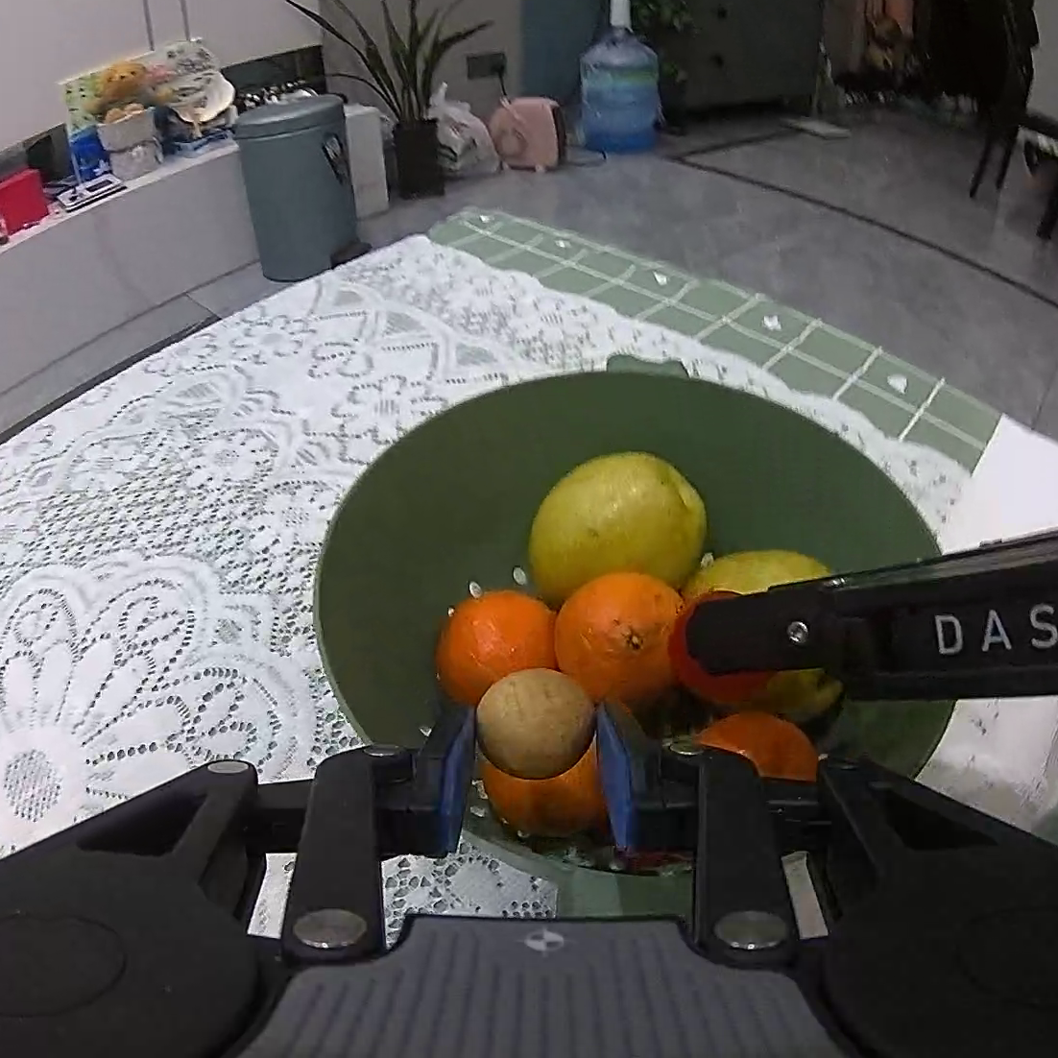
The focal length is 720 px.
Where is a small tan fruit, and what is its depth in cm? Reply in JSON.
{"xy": [531, 716], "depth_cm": 14.8}
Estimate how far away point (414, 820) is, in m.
0.10
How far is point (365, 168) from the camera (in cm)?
164.6
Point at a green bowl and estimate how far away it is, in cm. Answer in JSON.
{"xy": [435, 521], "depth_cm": 25.9}
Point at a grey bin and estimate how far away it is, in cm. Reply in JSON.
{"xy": [297, 175], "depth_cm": 132.7}
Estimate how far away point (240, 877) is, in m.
0.08
